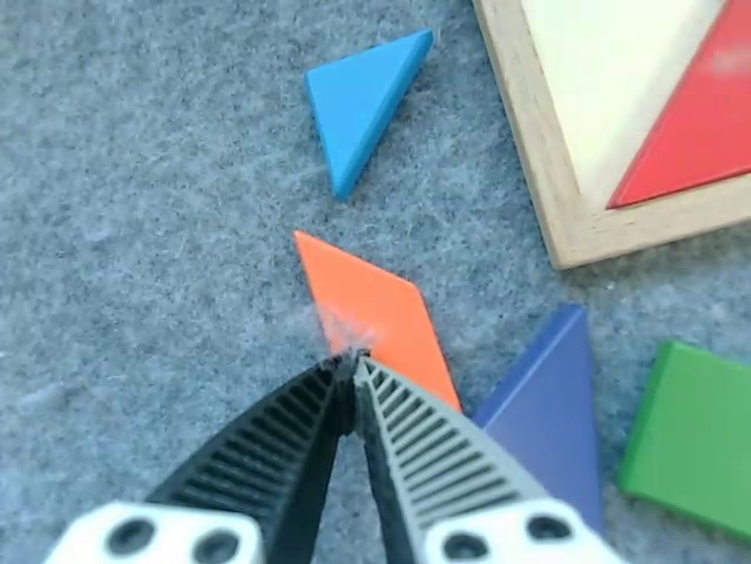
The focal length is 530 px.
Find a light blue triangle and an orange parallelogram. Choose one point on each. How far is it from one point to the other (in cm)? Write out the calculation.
Light blue triangle: pixel (358, 100), depth ≈ 13.4 cm
Orange parallelogram: pixel (376, 316), depth ≈ 12.7 cm
Gap across the image ≈ 5.4 cm
Depth gap = 13.4 - 12.7 = 0.7 cm
Straight-line distance = √(gap across the image² + depth gap²) = √(5.4² + 0.7²) = 5.4 cm
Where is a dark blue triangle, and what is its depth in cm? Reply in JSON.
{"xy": [546, 410], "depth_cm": 11.7}
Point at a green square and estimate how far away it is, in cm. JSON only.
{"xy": [692, 436], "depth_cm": 11.4}
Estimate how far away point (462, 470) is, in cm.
8.6
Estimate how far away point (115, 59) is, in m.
0.156
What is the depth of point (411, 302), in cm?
12.7
